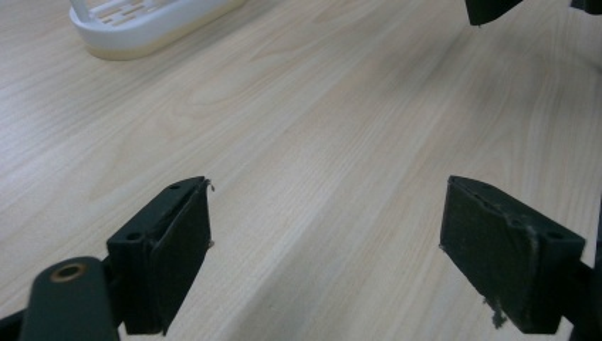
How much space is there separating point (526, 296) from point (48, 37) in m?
0.344

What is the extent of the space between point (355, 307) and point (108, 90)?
0.218m

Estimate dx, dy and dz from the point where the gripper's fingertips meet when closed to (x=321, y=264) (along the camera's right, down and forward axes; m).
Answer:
(0.001, 0.040, 0.041)

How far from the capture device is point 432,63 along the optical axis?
0.270 metres

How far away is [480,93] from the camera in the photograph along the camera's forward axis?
0.816 feet

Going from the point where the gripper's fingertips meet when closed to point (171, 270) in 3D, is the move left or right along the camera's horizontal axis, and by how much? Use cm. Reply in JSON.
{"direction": "left", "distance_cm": 4.0}

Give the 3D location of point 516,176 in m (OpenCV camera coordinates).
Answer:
(0.140, 0.004, 0.199)

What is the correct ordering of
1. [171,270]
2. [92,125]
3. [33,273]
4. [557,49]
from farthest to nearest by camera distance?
[557,49]
[92,125]
[33,273]
[171,270]

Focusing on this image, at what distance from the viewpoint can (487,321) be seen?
0.144m

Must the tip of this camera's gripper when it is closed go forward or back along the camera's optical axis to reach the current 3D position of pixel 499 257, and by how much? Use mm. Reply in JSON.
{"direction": "back", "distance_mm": 41}

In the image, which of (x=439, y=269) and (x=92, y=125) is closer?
(x=439, y=269)

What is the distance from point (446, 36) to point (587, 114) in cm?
13.3

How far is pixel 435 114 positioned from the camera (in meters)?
0.229

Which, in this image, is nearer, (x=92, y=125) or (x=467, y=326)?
(x=467, y=326)

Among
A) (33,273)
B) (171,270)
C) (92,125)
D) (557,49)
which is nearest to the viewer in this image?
(171,270)

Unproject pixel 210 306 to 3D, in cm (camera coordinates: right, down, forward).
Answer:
(-4.1, 6.2, 14.0)

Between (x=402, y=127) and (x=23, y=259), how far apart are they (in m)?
0.229

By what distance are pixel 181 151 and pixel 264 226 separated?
7.4cm

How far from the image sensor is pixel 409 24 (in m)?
0.306

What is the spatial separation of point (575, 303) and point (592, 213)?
0.570 ft

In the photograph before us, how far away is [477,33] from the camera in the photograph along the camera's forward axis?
0.306 meters

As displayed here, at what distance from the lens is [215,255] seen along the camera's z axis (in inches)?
6.07

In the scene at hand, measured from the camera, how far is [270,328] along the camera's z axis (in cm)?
13.6

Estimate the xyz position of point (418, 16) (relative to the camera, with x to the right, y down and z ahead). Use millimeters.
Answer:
(121, -160, 317)

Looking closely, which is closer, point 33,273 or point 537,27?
point 33,273

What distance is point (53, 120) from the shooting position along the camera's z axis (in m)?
0.199

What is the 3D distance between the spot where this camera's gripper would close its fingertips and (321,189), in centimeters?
6.9
